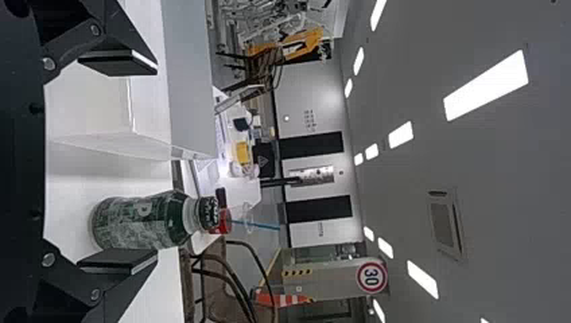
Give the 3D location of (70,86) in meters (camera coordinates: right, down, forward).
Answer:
(-0.215, -0.072, 0.285)

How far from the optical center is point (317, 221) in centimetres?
845.5

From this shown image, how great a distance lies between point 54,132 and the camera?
28.7 centimetres

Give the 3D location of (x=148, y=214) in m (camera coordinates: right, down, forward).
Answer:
(-0.157, 0.061, 0.325)

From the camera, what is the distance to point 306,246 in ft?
27.605

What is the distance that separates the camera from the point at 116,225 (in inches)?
12.97

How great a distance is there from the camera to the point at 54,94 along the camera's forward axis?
285 millimetres

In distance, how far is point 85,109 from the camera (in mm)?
283

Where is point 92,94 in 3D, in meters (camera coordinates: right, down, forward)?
(-0.193, -0.064, 0.284)

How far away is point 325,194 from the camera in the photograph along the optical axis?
28.156ft

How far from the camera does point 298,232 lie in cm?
841.7

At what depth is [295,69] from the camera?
8.793m
